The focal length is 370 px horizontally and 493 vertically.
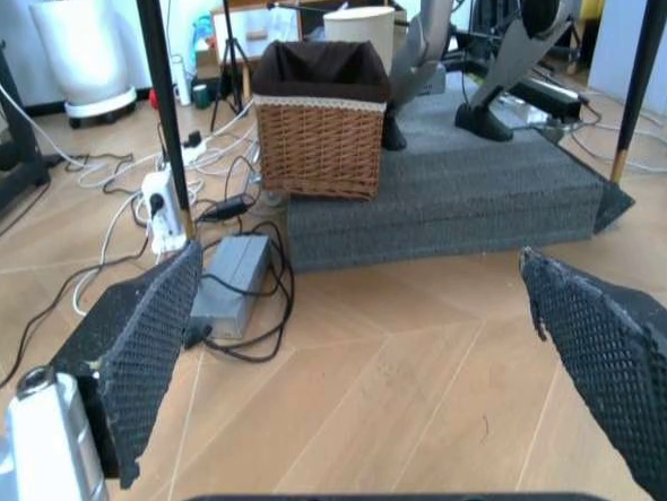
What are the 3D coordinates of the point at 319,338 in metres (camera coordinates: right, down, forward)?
(-0.030, 0.138, 0.764)

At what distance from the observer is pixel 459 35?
6.314 ft

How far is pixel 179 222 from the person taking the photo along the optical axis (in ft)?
3.445

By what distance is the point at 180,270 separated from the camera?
0.104m

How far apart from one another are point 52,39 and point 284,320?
1942mm

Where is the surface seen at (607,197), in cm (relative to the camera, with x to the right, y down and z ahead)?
(69.0, -10.0, 93.2)

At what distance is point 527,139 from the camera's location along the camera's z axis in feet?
3.607

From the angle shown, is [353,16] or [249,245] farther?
[353,16]

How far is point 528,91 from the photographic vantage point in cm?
135.9

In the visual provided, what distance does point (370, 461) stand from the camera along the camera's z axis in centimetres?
57.6

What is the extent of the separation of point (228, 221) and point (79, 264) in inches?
17.21

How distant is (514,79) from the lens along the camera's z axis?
1050 millimetres

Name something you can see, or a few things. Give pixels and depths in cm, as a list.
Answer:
- wicker basket (319, 115): 82.7 cm
- grey platform (459, 201): 88.3 cm

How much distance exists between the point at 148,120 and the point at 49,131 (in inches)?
24.72

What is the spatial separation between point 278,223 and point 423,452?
0.679 m

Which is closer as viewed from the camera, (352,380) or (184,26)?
(352,380)

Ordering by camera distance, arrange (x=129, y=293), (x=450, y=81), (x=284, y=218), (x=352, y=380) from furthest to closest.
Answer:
(x=450, y=81) → (x=284, y=218) → (x=352, y=380) → (x=129, y=293)

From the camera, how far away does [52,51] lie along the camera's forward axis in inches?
73.02
